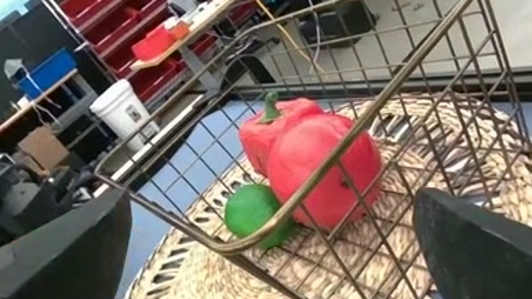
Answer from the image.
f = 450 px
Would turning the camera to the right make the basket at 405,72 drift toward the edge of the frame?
no

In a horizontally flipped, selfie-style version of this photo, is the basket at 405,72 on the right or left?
left

